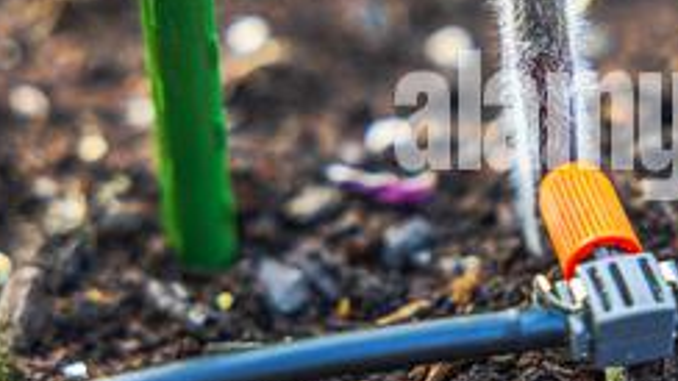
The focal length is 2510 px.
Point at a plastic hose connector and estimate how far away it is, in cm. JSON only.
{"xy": [584, 215], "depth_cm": 35.4}
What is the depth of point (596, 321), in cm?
33.7
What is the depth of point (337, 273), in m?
0.41
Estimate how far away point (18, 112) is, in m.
0.45
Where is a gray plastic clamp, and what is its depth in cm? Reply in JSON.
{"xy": [626, 310], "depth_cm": 33.7}
